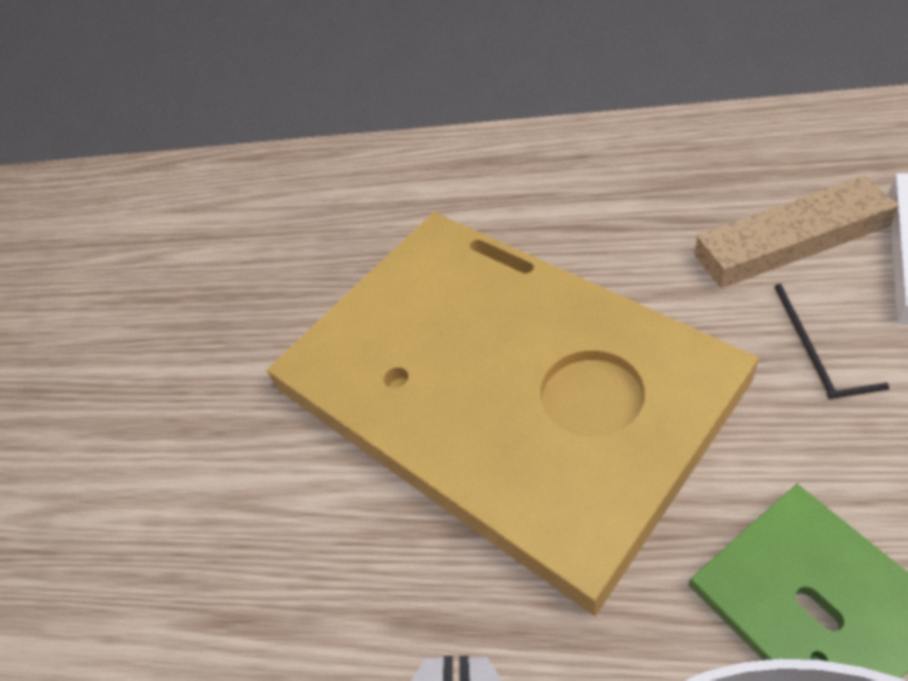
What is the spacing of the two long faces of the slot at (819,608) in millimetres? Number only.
10
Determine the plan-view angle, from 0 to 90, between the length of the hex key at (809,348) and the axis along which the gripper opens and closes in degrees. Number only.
86
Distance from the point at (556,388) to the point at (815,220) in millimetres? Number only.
185
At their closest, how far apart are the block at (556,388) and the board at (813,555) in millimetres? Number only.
25
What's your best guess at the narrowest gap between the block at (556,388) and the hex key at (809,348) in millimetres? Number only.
32
